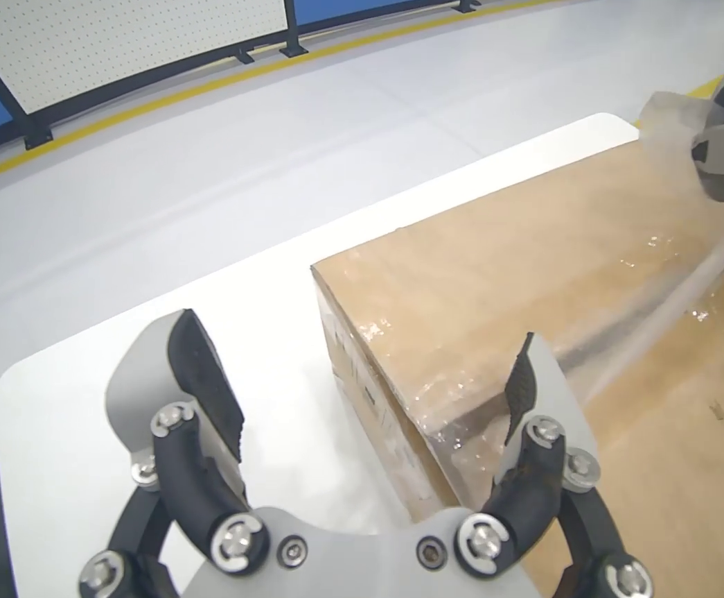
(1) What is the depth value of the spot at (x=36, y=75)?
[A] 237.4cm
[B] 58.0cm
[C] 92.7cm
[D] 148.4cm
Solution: D
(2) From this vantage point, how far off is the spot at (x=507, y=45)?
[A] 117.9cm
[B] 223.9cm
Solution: B
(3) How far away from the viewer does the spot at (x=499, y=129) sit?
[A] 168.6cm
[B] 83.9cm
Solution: A
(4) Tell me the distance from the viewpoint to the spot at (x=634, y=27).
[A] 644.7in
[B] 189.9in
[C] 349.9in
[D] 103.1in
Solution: D
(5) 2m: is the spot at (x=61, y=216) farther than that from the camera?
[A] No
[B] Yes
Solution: A
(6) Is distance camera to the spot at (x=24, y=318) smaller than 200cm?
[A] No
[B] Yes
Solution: B
